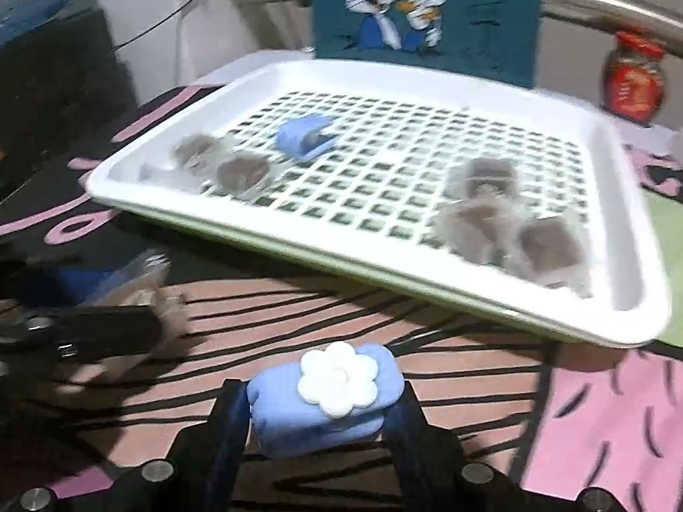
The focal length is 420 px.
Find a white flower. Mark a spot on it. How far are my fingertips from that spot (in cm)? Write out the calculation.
Where the fingertips would meet: at (317, 399), depth ≈ 12.9 cm
White flower: at (339, 378), depth ≈ 10.5 cm
Ahead = object depth - fingertip depth = 10.5 - 12.9 = -2.4 cm
Right of the fingertips ≈ 0.5 cm
Down from the fingertips ≈ -1.2 cm
Distance = sqrt(ahead^2 + right^2 + down^2) = sqrt((-2.4)^2 + 0.5^2 + (-1.2)^2) = 2.7 cm
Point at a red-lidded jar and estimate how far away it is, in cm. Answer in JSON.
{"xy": [636, 81], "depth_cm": 31.8}
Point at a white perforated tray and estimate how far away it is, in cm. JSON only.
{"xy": [354, 211], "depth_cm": 21.8}
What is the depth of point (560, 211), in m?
0.211
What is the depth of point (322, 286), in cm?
19.8
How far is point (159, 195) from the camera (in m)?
0.200
